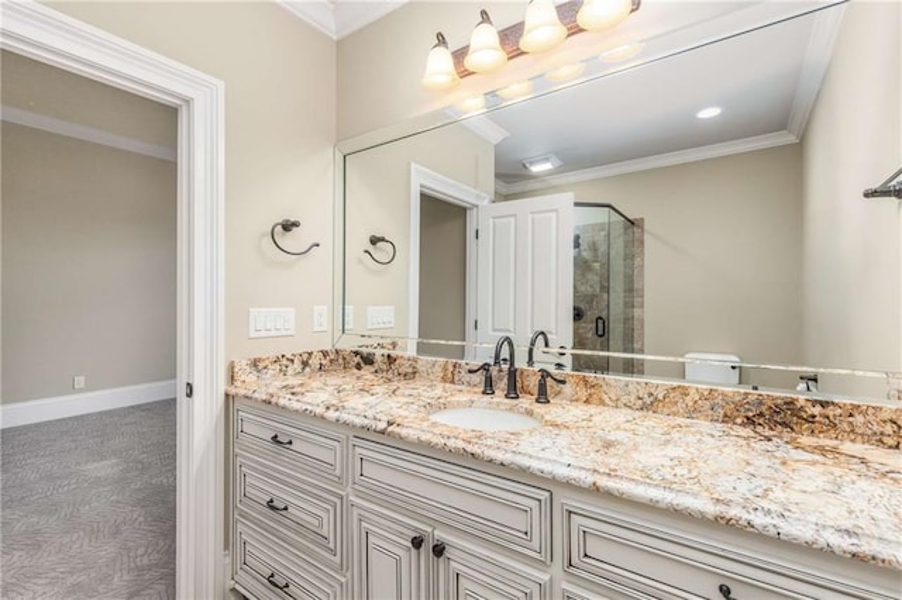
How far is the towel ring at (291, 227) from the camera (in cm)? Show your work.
Opposite edges: (276, 222), (306, 254)
Physical size ≈ 19.5 cm
Size in pixels = √((306 - 276)² + (254 - 222)²) = 44 px
Focal length ≈ 420 px
Distance = focal length × physical size / size in pixels = 420 × 19.5 / 44 = 186.1 cm
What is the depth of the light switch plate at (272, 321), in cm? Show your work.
Opposite edges: (248, 323), (295, 323)
Physical size ≈ 20.2 cm
Size in pixels = 295 - 248 = 47 px
Distance = focal length × physical size / size in pixels = 420 × 20.2 / 47 = 180.5 cm
